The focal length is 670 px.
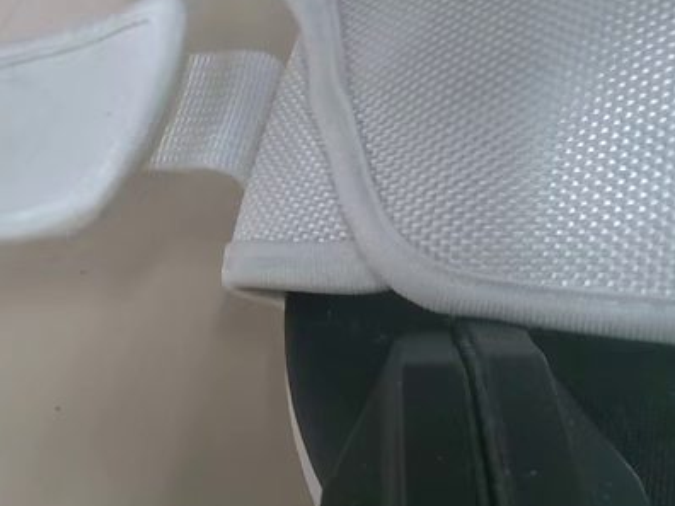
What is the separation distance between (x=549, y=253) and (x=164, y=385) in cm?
8.8

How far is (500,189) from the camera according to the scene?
9.3cm

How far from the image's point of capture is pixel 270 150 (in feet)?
0.41

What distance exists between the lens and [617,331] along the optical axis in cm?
8.2

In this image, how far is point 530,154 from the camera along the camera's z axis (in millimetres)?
93

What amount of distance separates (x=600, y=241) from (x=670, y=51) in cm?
2.9

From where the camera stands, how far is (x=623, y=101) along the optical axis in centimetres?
9.1

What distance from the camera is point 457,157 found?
98 mm

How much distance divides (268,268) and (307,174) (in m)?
0.02

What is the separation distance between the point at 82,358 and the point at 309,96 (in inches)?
3.17

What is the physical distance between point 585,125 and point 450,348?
0.04m

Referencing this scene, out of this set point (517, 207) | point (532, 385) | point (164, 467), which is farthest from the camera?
point (164, 467)

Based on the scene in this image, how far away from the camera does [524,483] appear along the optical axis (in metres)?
0.06

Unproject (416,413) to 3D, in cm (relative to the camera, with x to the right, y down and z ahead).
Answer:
(0.8, 1.6, 6.4)

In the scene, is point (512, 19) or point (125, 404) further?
point (125, 404)

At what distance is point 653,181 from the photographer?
3.38 inches

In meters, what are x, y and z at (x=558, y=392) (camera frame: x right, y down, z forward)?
(0.023, 0.015, 0.068)

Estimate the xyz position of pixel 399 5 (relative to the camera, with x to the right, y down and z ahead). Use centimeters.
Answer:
(1.1, -4.1, 11.6)

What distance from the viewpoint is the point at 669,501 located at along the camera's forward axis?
0.08m

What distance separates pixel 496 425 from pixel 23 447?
0.12 meters

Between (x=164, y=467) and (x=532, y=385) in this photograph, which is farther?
(x=164, y=467)

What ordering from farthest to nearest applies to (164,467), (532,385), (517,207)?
(164,467) > (517,207) > (532,385)

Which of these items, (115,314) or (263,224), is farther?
(115,314)
